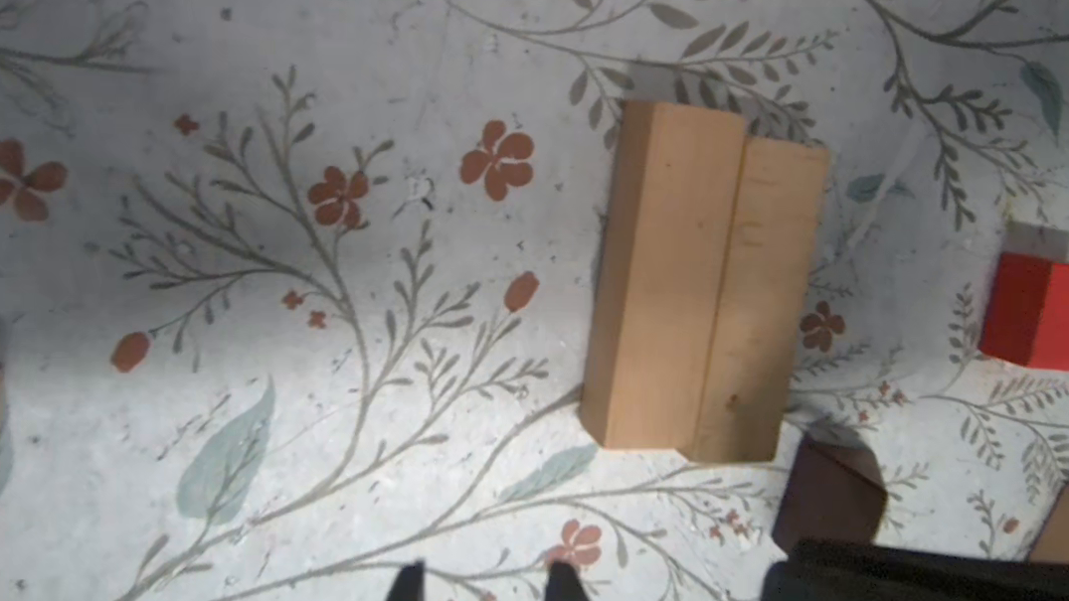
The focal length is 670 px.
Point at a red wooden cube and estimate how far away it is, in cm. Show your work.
Position in the image: (1049, 310)
Endpoints: (1036, 369), (1061, 264)
Apparent size = √((1061 − 1036)² + (369 − 264)²) = 108 px
Real size ≈ 2.9 cm
Distance = focal length × real size / apparent size = 670 × 2.9 / 108 = 18.0 cm
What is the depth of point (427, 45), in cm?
14.2
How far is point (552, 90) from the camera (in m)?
0.152
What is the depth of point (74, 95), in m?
0.125
